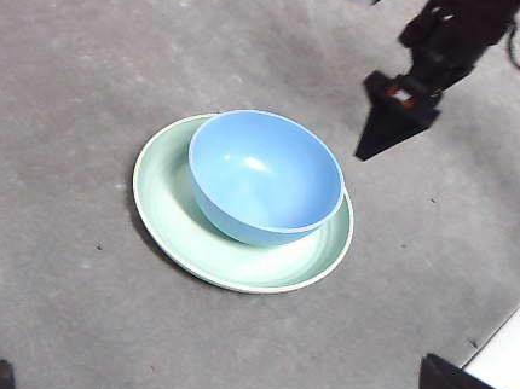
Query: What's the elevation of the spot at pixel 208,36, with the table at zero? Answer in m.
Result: 0.000 meters.
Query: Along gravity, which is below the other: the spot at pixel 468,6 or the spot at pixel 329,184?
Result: The spot at pixel 329,184.
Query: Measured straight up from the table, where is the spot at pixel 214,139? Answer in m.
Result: 0.042 meters.
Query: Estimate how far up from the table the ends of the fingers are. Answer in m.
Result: 0.263 meters.
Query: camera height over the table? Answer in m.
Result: 0.377 meters.
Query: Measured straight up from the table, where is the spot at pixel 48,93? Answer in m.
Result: 0.000 meters.
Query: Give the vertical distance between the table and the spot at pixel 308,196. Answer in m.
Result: 0.029 meters.
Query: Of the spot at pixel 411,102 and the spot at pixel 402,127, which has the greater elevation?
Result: The spot at pixel 411,102.
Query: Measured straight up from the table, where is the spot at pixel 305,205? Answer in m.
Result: 0.025 meters.
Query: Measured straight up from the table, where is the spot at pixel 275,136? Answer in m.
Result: 0.042 meters.
